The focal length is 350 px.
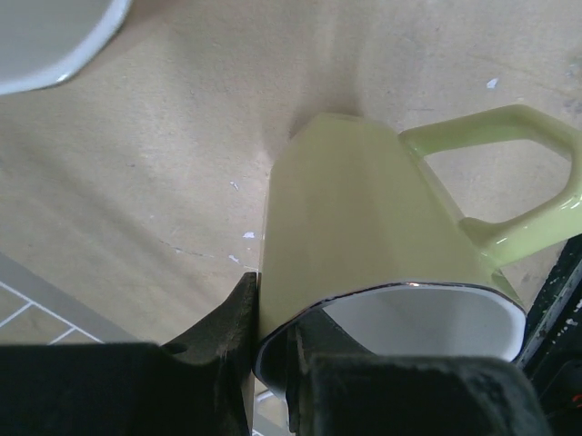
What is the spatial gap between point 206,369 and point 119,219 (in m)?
0.20

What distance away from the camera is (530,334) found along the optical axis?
0.32 m

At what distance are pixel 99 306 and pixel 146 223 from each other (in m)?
0.08

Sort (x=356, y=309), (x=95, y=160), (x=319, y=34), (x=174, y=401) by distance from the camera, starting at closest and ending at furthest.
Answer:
(x=174, y=401) < (x=356, y=309) < (x=319, y=34) < (x=95, y=160)

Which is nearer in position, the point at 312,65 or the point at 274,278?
the point at 274,278

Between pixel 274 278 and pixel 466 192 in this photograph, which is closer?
pixel 274 278

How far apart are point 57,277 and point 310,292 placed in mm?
220

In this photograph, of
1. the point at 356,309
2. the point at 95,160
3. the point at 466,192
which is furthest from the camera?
the point at 466,192

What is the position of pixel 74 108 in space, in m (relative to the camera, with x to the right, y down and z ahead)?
(-0.113, -0.058, 0.179)

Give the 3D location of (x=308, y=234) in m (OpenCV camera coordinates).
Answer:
(0.004, 0.004, 0.106)

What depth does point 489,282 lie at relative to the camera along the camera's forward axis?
3.60 inches

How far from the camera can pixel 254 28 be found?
0.548 feet

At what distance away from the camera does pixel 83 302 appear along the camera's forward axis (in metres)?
0.25

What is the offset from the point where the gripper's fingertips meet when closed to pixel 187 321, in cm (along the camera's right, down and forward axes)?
(-7.4, 5.1, 12.0)

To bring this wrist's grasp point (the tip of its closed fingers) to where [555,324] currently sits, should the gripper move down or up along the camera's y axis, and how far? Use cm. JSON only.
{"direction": "down", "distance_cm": 6.8}

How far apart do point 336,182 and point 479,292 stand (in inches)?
2.11

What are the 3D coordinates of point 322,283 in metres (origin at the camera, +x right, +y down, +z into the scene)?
(0.007, 0.016, 0.090)

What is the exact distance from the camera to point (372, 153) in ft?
0.42

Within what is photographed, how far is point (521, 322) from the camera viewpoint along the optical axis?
9.9 cm

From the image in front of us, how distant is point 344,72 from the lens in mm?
181

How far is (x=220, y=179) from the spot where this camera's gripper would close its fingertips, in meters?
0.09

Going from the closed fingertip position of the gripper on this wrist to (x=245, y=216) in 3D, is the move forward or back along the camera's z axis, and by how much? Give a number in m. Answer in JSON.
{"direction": "forward", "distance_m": 0.075}

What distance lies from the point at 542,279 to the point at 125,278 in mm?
316

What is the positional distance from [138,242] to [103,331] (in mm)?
57

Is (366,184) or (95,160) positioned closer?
(366,184)

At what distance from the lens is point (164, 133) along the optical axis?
19.0cm

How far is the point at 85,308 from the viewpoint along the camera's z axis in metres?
0.19
